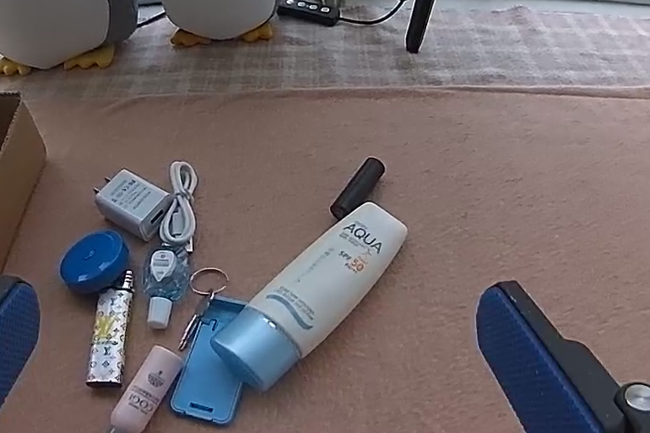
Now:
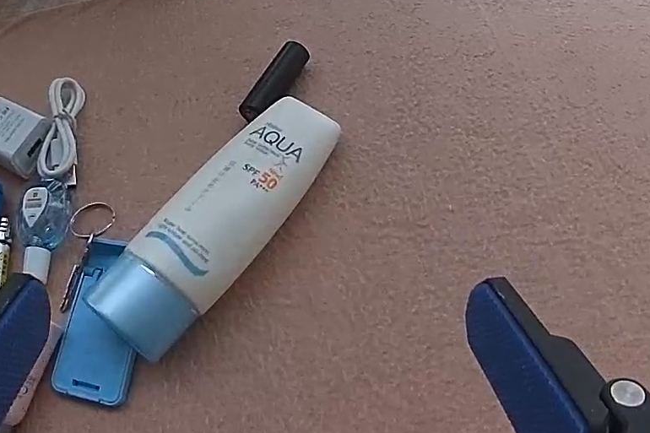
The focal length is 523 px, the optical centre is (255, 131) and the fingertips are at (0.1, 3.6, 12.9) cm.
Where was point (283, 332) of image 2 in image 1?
[357, 376]
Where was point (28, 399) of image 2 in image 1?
[147, 416]
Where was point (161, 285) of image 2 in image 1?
[278, 335]
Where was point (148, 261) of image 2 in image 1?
[270, 316]
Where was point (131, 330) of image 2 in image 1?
[252, 367]
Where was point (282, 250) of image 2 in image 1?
[359, 317]
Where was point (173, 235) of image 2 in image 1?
[287, 299]
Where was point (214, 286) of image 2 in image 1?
[314, 339]
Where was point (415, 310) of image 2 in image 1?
[453, 366]
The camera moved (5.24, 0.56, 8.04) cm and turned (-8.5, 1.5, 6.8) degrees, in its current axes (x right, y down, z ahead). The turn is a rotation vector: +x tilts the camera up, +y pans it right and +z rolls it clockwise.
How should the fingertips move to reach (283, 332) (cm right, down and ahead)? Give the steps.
Same point in image 1: (357, 376)
Lens distortion: too large to triangulate
Estimated depth ≈ 21.0 cm
Right of the camera ≈ 1.2 cm
Down from the camera ≈ 8.5 cm
From the fingertips = (right, down, depth) - fingertips = (1.2, 8.5, 21.0) - (0.1, 3.6, 12.9) = (1.1, 4.9, 8.1) cm
Between the fingers? no
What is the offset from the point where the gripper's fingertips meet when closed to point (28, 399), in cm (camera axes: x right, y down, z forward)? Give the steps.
Same point in image 1: (147, 416)
Lens distortion: too large to triangulate
Estimated depth ≈ 19.5 cm
Right of the camera ≈ -10.2 cm
Down from the camera ≈ 11.9 cm
From the fingertips = (right, down, depth) - fingertips = (-10.2, 11.9, 19.5) - (0.1, 3.6, 12.9) = (-10.3, 8.3, 6.6) cm
Between the fingers? no
